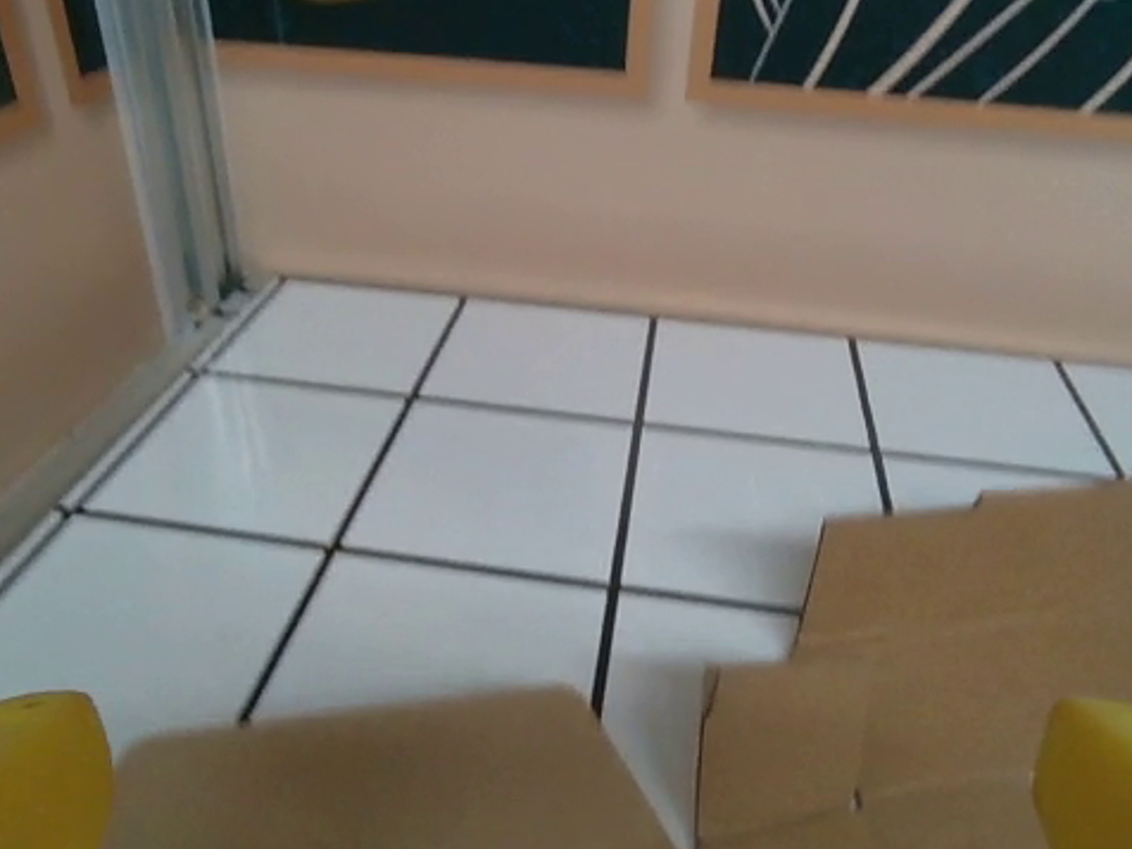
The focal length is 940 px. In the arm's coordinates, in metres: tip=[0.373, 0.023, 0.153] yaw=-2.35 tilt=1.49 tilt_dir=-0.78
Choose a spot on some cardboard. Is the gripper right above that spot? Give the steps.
Cardboard: pixel (476, 828)
Where the gripper would land: below the picture
Error right in the picture ≈ -0.017 m
Error up in the picture ≈ 0.086 m
Picture right, in the arm's axes = (cos(yaw), sin(yaw)) = (cos(-2.35), sin(-2.35)) = (-0.703, -0.711)
Picture up, in the arm's axes = (-sin(yaw), cos(yaw)) = (0.711, -0.703)
Move = error right · picture right + error up · picture up = -0.017 · (-0.703, -0.711) + 0.086 · (0.711, -0.703) = (0.073, -0.048) m
New position = tip + move = (0.373, 0.023) + (0.073, -0.048) = (0.446, -0.025) m
Distance to move = √(0.073² + (-0.048)²) = 0.087 m
Lined up (within 0.02 m)? 0.087 ≥ 0.02, so no
